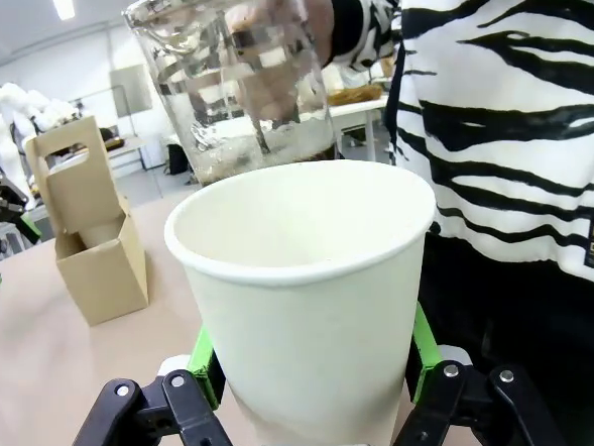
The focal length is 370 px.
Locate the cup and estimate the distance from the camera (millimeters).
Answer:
(303, 280), 70 millimeters

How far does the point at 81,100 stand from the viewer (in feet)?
16.700

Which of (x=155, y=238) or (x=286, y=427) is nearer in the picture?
(x=286, y=427)

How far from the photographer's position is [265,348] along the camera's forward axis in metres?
0.083

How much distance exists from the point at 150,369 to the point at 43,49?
21.495 ft

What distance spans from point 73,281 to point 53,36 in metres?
6.238

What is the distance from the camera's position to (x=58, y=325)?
37.9 centimetres

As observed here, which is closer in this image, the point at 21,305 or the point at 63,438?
the point at 63,438

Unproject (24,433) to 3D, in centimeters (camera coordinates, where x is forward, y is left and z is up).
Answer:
(22.0, 24.3, -18.7)

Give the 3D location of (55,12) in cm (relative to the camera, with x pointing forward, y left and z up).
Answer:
(331.1, 300.6, 265.0)

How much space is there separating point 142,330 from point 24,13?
4.554 m

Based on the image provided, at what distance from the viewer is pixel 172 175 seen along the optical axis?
498.0 cm

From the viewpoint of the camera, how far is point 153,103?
5766 mm

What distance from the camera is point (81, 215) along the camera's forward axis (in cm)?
40.7

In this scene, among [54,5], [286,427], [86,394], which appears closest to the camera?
[286,427]

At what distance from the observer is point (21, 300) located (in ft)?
1.478

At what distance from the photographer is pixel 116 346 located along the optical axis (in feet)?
1.091

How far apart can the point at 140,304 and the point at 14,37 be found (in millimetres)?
5431
